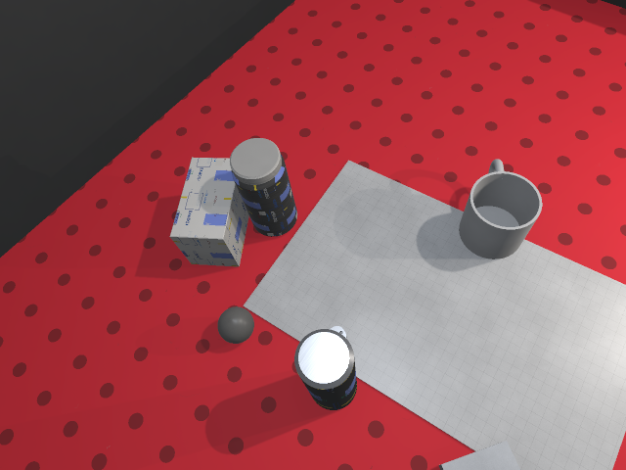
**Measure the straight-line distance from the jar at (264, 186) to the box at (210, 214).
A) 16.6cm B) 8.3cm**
B

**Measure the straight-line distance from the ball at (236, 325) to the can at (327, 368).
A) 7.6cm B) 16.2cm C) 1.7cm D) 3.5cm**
B

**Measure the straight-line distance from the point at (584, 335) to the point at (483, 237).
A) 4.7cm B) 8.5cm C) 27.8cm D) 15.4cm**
D

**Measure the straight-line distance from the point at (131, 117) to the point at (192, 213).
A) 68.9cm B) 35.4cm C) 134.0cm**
B

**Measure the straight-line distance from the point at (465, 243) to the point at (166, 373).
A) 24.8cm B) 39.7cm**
B

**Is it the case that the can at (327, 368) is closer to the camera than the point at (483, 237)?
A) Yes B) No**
A

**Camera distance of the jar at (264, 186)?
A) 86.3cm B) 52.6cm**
B

